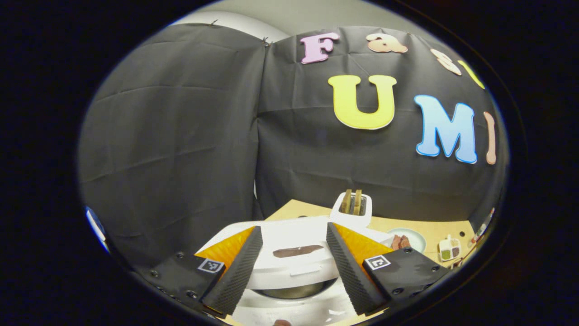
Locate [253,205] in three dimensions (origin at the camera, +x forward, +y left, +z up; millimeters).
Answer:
(1025, 282, -358)

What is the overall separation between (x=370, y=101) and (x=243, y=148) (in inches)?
30.50

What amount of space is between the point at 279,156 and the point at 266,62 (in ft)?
2.667

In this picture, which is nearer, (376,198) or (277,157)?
(376,198)

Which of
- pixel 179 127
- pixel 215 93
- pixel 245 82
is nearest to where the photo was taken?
pixel 179 127

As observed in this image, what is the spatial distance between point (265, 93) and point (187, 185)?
0.795 m

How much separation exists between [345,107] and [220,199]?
35.80 inches

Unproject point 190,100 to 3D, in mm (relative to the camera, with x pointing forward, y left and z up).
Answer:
(555, 523, 374)

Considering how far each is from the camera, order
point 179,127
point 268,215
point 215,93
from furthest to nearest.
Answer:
1. point 268,215
2. point 215,93
3. point 179,127

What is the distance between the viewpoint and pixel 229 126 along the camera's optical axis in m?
0.763

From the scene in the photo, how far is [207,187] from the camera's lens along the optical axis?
0.712m

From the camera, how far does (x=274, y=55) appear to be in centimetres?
78.3

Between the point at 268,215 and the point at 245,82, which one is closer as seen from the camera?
the point at 245,82

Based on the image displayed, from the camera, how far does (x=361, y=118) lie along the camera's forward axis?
1.904ft

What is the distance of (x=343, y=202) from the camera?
437mm

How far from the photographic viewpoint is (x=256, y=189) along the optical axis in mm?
1061

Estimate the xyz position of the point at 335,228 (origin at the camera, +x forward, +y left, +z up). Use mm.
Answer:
(131, -47, -77)

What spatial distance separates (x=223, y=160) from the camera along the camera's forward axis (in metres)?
0.771

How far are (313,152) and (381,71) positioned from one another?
63.4 cm

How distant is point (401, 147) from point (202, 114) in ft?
3.247

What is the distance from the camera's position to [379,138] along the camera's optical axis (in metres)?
0.545

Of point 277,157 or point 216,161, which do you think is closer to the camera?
point 216,161

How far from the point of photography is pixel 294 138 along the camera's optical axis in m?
0.803
